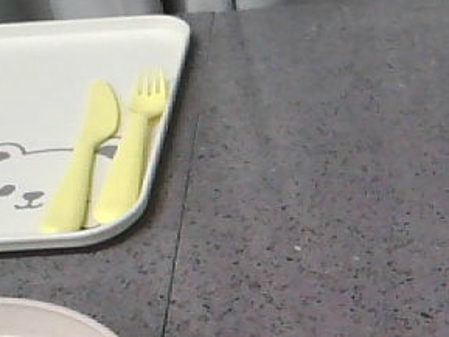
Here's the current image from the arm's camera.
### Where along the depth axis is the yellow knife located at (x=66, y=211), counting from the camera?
42.8 cm

